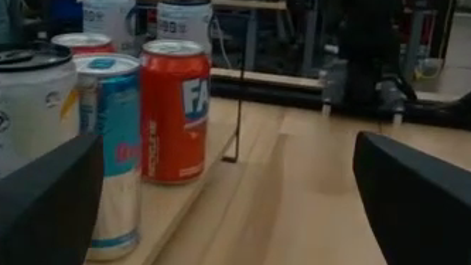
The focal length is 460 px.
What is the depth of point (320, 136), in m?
0.65
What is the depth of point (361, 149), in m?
0.10
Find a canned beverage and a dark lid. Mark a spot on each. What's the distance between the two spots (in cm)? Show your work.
Canned beverage: pixel (176, 64), depth ≈ 38.2 cm
Dark lid: pixel (41, 55), depth ≈ 22.3 cm
Difference in the image plane ≈ 5.8 cm
Depth difference = 38.2 − 22.3 = 15.9 cm
Straight-line distance = √(difference in the image plane² + depth difference²) = √(5.8² + 15.9²) = 16.9 cm
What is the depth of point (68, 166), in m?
0.08
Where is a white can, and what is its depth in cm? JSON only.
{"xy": [16, 78], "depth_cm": 20.3}
